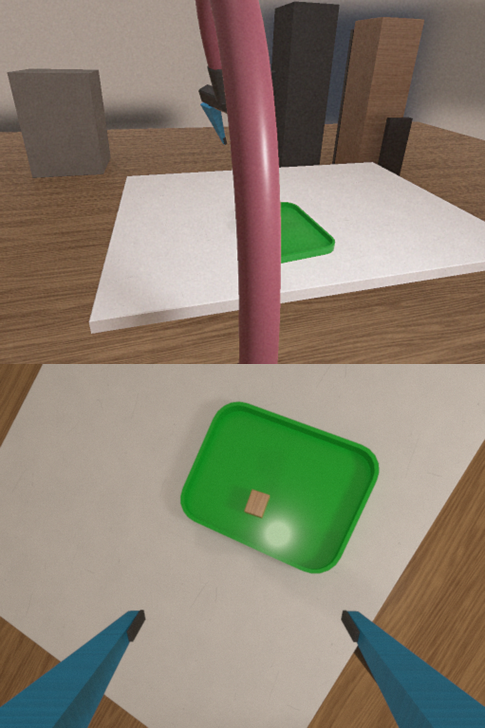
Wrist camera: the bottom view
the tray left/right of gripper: Right
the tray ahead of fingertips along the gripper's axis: 25.6 centimetres
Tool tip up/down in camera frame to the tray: Up
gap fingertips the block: 23.3 centimetres
